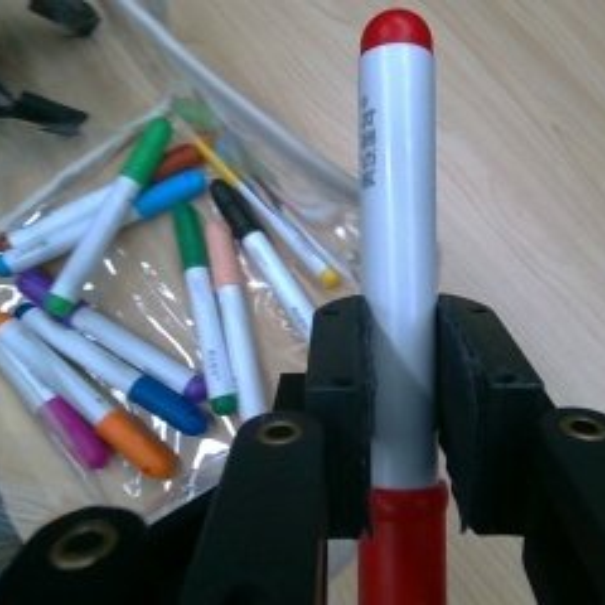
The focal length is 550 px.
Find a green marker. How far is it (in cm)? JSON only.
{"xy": [144, 157], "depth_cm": 33.7}
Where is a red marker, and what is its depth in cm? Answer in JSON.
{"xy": [402, 555], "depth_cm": 9.3}
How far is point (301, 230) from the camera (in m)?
0.34
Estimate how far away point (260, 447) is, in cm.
6.6
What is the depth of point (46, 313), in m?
0.32
